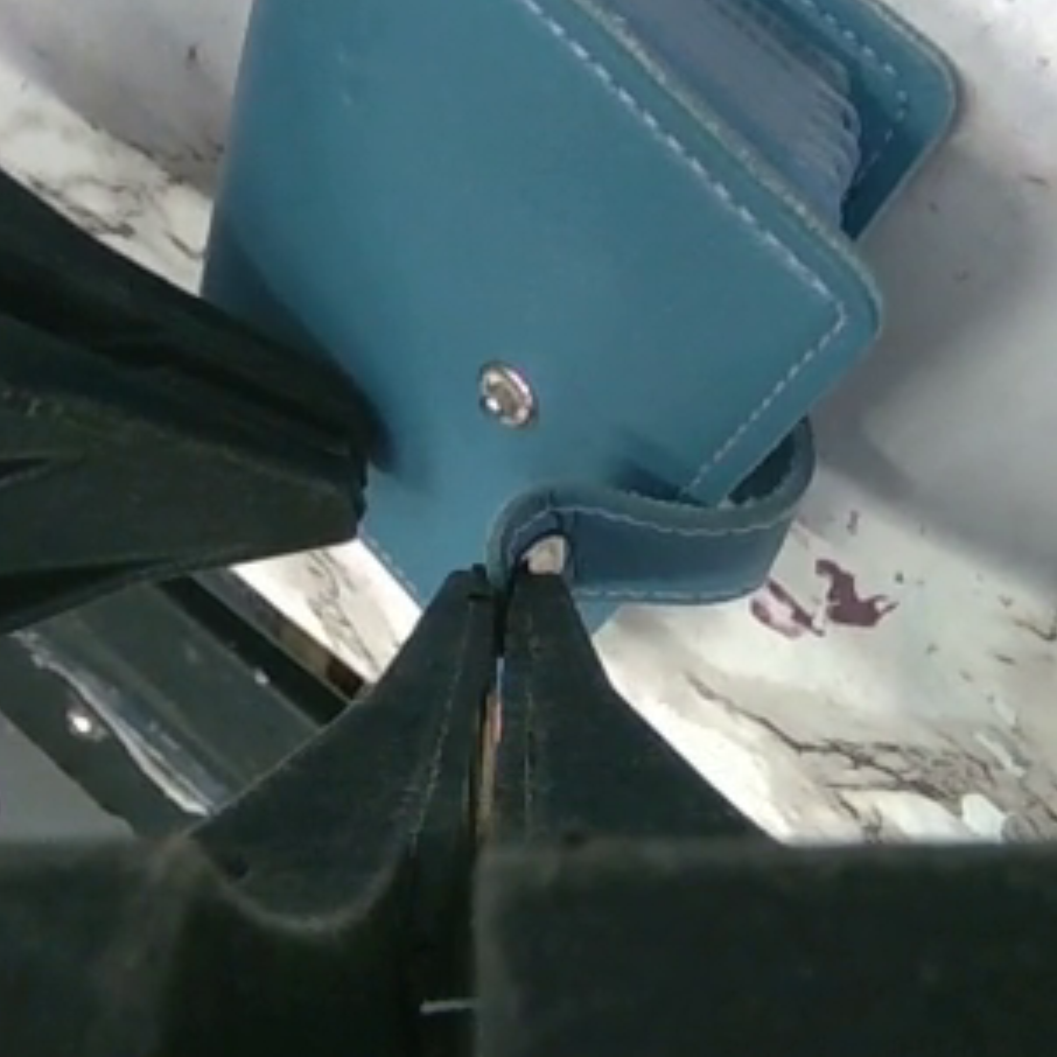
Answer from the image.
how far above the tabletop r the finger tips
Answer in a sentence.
The tool tip's height over the tabletop is 3.6 cm.
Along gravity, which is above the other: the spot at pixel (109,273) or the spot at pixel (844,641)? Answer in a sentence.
The one that's higher is the spot at pixel (109,273).
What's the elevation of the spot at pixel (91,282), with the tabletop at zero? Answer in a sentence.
The spot at pixel (91,282) is 4.5 cm above the tabletop.
